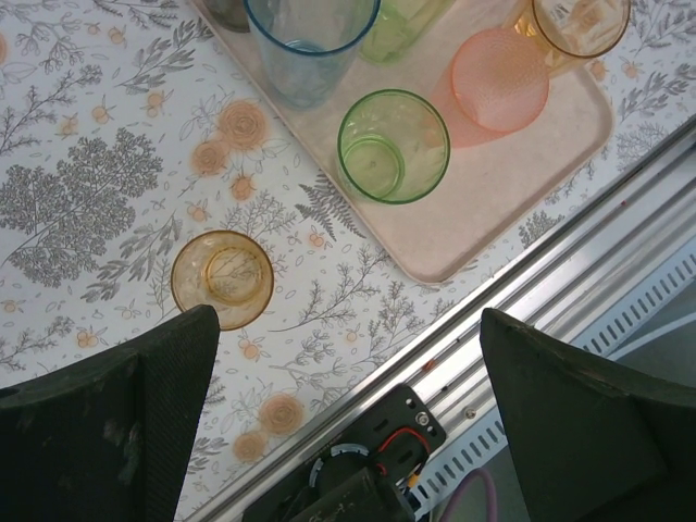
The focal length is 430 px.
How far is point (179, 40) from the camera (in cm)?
37.3
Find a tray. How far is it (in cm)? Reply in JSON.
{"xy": [496, 179], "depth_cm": 41.4}
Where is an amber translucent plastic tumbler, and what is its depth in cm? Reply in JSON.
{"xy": [492, 91], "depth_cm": 30.7}
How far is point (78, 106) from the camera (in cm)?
36.3
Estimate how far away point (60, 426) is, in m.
0.07
